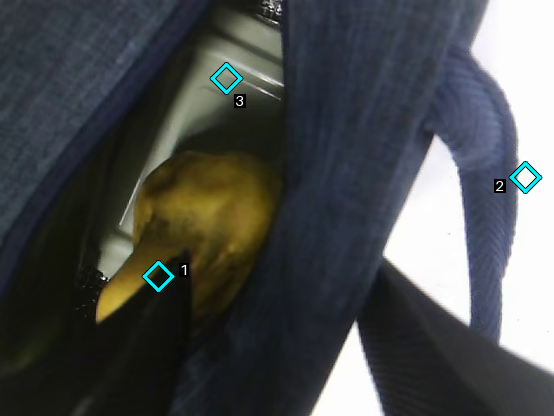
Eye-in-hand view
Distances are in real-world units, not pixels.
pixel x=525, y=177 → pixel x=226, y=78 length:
0.197m
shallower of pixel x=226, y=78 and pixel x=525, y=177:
pixel x=226, y=78
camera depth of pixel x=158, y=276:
0.102m
